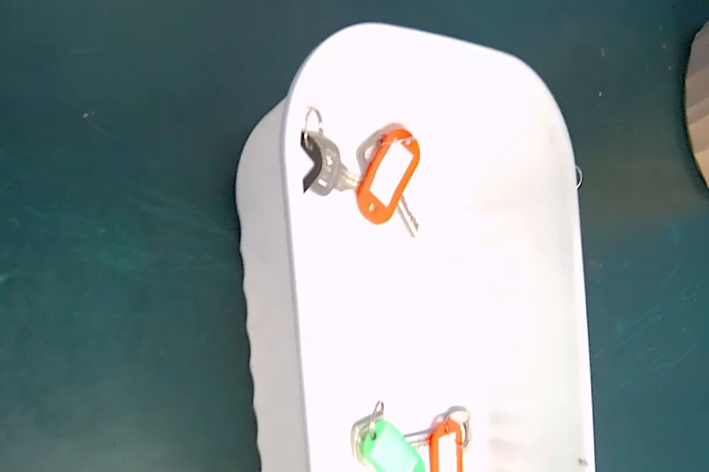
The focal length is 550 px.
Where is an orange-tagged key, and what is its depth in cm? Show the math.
Location: (390, 168)
Opposite edges: (368, 220), (406, 130)
Apparent span = √((406 - 368)² + (220 - 130)²) = 98 px
True span ≈ 4.6 cm
Distance = focal length · true span / apparent span = 550 · 4.6 / 98 = 25.8 cm
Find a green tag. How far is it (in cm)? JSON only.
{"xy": [390, 454], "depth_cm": 27.2}
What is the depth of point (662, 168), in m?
0.438
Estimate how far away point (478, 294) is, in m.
0.302
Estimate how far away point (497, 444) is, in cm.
30.5
